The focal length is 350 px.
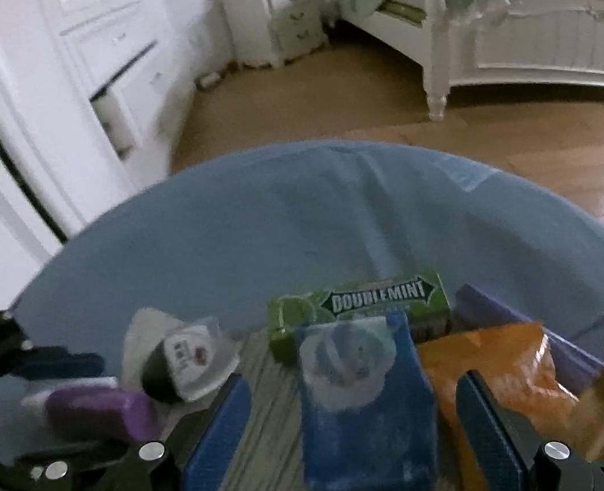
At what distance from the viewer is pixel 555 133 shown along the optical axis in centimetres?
116.5

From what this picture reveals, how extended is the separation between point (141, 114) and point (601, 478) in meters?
1.26

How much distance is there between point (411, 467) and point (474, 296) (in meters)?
0.09

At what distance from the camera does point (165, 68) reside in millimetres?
1338

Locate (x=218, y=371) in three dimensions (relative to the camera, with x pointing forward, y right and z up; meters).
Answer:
(0.156, -0.040, -0.058)

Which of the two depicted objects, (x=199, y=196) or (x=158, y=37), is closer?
(x=199, y=196)

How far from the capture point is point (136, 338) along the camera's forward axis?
0.19 metres

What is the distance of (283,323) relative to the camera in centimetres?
15.4

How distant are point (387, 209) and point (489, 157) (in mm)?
1124

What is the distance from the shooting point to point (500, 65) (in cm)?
117.2

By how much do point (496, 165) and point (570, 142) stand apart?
0.45 m

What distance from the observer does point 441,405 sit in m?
0.11

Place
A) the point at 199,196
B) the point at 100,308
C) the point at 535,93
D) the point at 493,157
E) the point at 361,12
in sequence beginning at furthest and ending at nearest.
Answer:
the point at 361,12 > the point at 535,93 > the point at 493,157 > the point at 199,196 > the point at 100,308

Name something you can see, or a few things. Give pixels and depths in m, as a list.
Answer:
- green gum pack (365, 305): 0.149 m
- blue crinkled pouch (370, 427): 0.107 m

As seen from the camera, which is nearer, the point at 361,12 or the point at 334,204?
the point at 334,204

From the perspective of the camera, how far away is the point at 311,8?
2127 mm

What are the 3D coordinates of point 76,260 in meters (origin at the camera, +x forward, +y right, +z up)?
(0.253, -0.190, -0.005)

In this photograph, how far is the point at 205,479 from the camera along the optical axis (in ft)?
0.24
